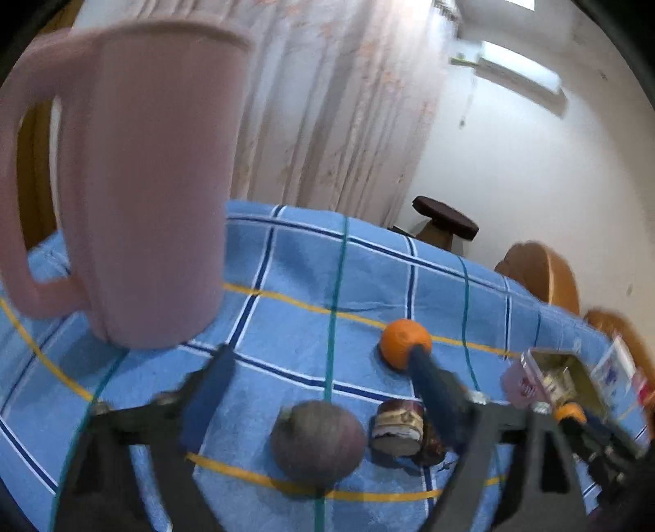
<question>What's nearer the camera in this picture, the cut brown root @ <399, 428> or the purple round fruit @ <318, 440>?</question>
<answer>purple round fruit</answer>
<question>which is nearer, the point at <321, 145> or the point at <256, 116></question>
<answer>point at <256, 116></answer>
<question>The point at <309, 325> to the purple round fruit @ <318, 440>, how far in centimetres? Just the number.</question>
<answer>12.8</answer>
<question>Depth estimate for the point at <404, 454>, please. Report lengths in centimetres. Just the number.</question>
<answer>12.8</answer>
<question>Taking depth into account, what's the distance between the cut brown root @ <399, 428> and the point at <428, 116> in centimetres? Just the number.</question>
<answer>246.3</answer>
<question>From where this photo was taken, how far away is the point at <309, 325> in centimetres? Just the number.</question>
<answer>21.5</answer>
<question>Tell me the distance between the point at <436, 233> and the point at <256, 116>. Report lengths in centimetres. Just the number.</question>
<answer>162.8</answer>
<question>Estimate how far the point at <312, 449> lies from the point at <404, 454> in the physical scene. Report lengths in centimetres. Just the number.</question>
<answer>8.2</answer>
